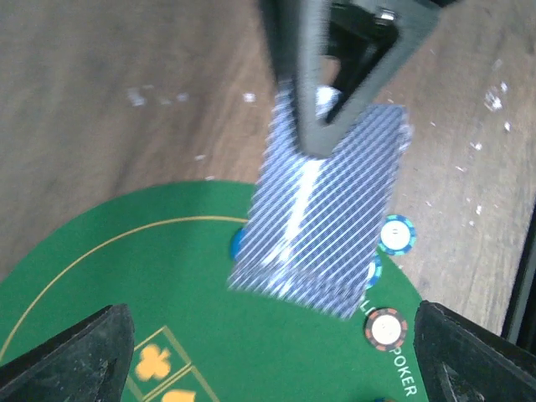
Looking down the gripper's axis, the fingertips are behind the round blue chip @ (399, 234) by 21 centimeters.
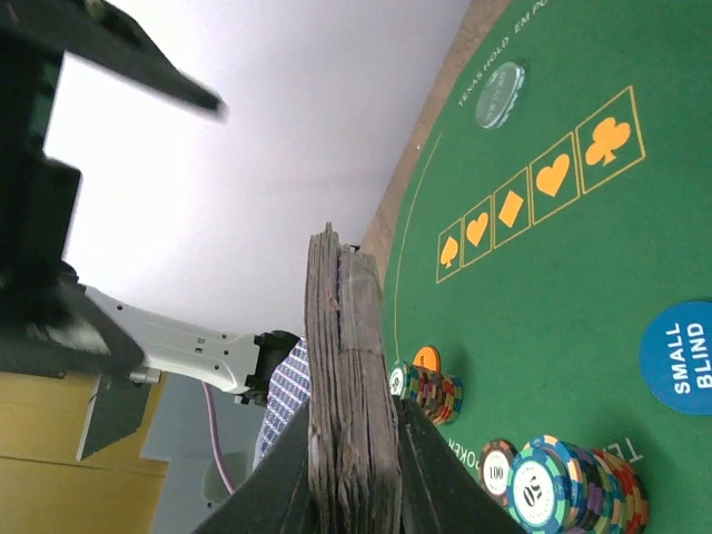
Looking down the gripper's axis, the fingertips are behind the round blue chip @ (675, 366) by 8 centimeters.
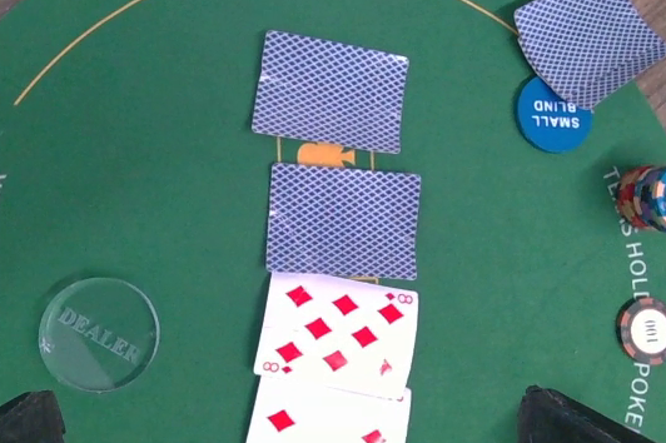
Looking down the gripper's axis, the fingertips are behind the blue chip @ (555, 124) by 23 centimeters.
